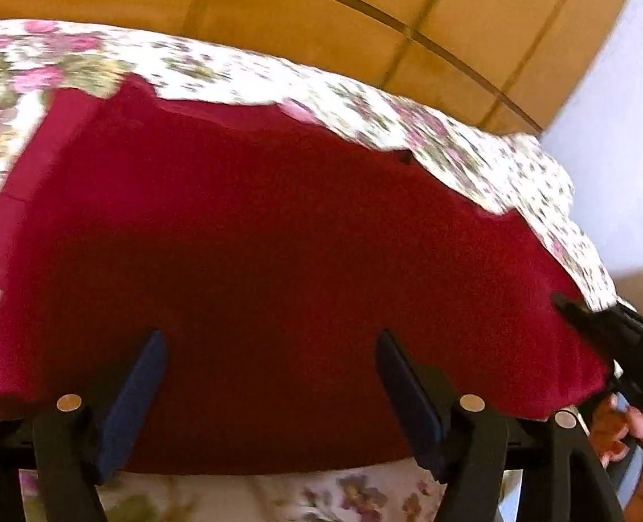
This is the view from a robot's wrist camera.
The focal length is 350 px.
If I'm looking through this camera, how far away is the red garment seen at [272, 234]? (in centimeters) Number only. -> 18.6
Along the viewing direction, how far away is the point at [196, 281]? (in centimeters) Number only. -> 15.0
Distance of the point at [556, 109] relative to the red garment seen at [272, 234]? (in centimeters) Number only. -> 122.4
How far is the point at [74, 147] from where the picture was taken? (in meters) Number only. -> 0.157
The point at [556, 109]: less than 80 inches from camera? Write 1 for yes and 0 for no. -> 1
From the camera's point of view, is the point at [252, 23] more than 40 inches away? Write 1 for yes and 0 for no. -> 0
